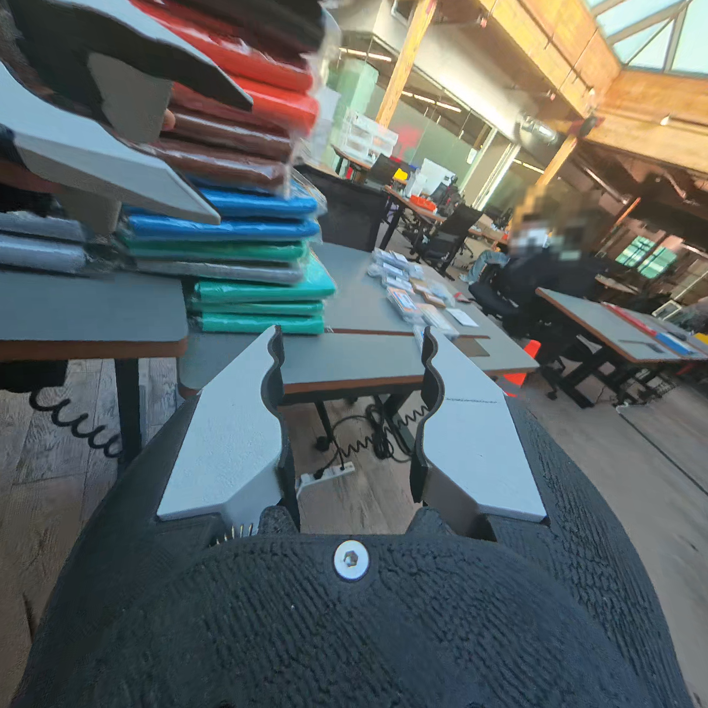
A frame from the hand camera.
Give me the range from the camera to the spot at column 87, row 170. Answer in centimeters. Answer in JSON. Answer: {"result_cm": 10.9}
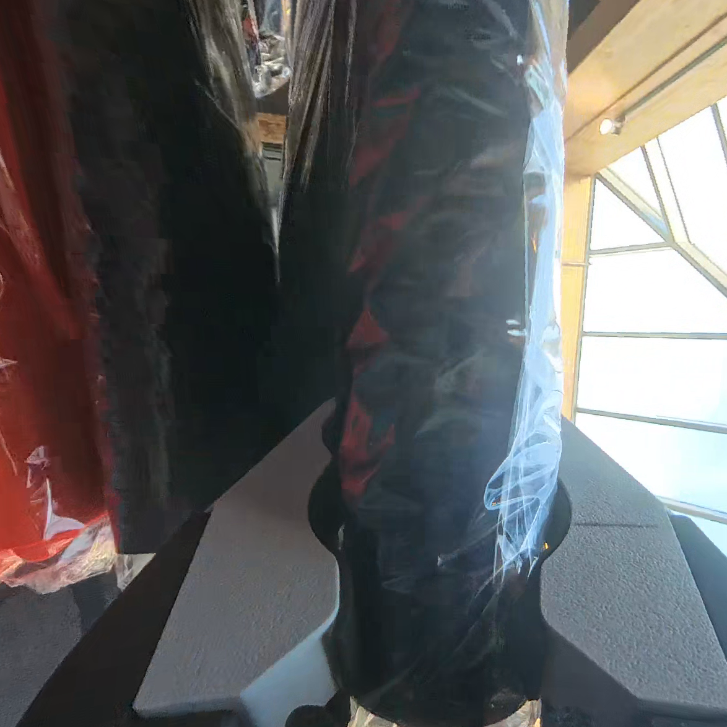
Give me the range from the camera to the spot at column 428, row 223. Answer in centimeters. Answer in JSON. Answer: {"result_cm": 8.1}
